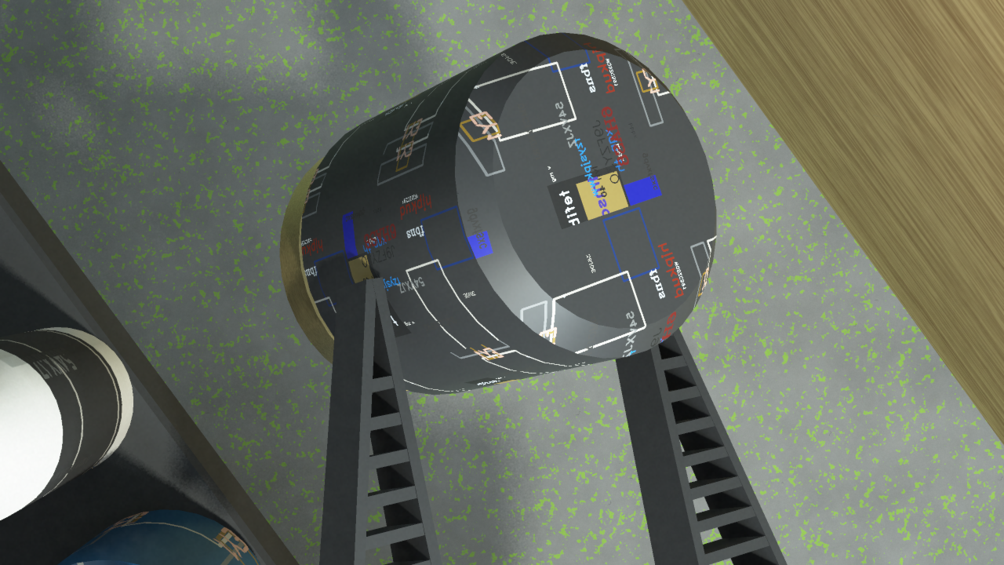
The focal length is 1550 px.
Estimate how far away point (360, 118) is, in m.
1.156
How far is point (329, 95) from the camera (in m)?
1.155
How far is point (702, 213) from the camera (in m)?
0.375
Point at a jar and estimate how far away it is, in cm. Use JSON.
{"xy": [511, 218], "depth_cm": 34.1}
